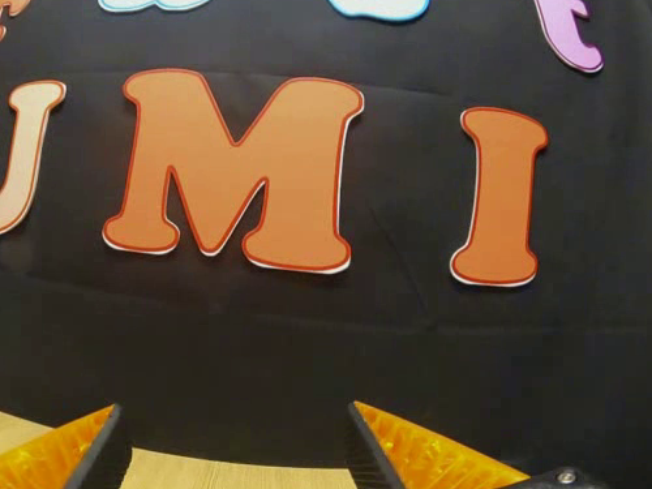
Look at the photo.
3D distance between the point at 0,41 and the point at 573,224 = 41.9 inches
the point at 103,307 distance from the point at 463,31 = 30.0 inches
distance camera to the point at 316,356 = 22.7 inches
